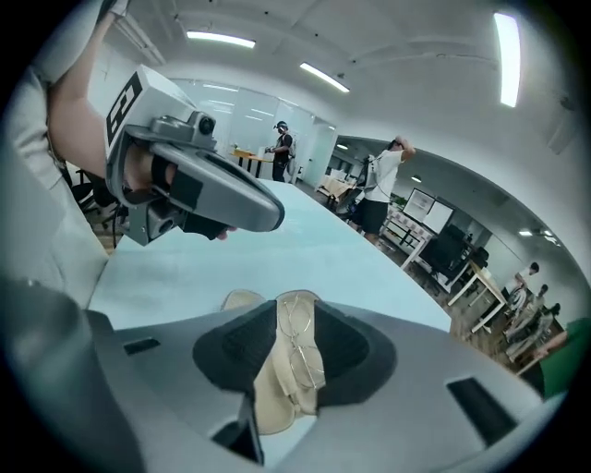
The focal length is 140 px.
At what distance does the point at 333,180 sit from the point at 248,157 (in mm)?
1834

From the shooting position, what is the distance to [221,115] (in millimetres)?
2532

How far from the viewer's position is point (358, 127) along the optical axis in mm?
3210

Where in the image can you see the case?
(275,393)

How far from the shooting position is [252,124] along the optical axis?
291.6 cm

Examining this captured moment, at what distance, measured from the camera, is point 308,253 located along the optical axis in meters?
0.366

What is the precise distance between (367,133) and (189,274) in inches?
177.67

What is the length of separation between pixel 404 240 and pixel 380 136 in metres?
2.593

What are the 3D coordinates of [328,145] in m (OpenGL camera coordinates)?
(1.108, 2.890, -4.041)

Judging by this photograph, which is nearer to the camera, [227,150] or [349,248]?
[349,248]

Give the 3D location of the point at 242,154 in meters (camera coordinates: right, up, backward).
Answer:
(-0.994, 1.523, -2.379)

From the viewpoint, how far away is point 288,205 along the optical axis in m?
0.628

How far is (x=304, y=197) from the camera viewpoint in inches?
32.55

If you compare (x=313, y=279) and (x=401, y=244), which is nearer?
(x=313, y=279)

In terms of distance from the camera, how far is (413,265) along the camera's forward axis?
2092 millimetres

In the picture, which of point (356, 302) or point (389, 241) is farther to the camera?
point (389, 241)

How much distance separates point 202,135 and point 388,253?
2.864 meters

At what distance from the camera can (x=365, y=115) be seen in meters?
2.955
